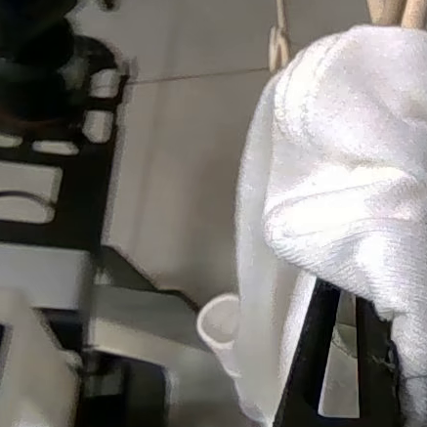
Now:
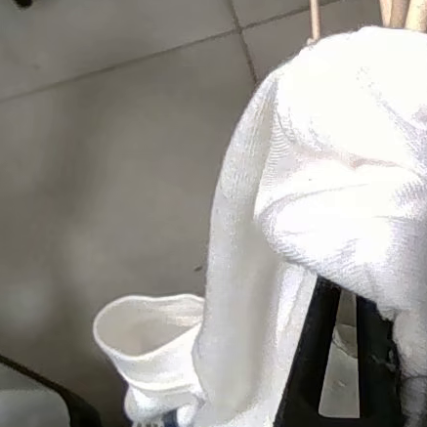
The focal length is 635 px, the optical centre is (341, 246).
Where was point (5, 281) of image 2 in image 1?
[218, 239]
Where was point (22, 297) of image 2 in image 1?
[230, 258]
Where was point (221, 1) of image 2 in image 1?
out of view
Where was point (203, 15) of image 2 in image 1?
out of view
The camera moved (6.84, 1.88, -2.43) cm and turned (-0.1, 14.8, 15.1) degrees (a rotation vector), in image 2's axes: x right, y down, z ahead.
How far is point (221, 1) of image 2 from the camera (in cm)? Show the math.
In image 1: out of view, so can't triangulate
Depth ≈ 109.6 cm
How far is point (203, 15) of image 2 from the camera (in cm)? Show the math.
In image 1: out of view, so can't triangulate
Depth ≈ 109.1 cm
